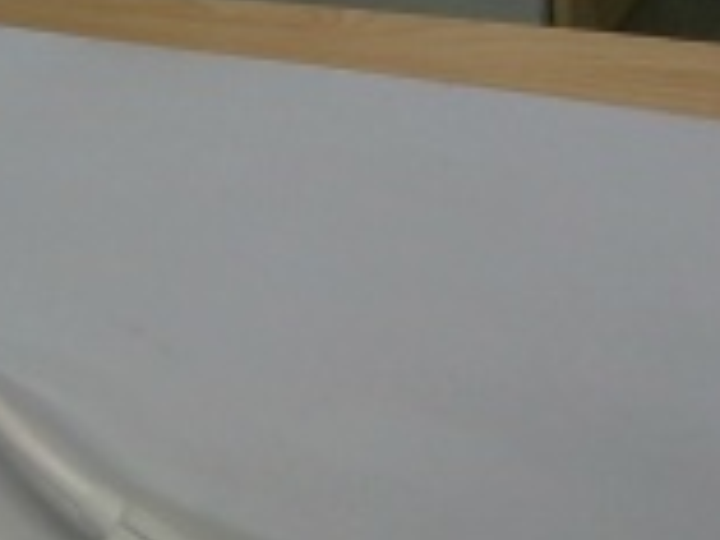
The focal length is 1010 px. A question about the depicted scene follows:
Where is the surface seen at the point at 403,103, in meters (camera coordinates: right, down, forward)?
(0.016, -0.067, 0.411)

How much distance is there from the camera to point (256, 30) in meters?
0.530

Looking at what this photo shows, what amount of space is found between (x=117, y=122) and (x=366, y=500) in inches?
9.52

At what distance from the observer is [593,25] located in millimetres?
1530

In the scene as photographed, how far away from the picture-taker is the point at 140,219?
371mm

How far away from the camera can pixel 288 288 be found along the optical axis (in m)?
0.327

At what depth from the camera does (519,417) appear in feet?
0.891

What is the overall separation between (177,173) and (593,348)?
0.182 metres

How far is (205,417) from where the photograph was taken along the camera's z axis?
28.4 cm

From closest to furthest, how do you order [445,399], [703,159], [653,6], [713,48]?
[445,399] < [703,159] < [713,48] < [653,6]

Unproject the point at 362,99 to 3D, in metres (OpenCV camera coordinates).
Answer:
(0.000, -0.071, 0.421)

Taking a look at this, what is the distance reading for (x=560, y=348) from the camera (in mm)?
291

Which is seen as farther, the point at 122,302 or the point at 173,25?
the point at 173,25

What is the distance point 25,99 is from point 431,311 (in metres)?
0.256

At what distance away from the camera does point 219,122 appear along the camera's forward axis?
420 mm

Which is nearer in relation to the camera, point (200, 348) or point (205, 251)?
point (200, 348)

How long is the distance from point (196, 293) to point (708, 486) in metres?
0.166

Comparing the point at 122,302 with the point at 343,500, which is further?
the point at 122,302

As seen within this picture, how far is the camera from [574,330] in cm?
29.6

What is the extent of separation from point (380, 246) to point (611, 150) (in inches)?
3.65

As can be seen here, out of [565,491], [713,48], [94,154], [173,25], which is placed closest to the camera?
[565,491]

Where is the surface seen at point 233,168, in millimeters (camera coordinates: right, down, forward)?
(-50, -40, 389)

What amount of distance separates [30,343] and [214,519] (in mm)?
104
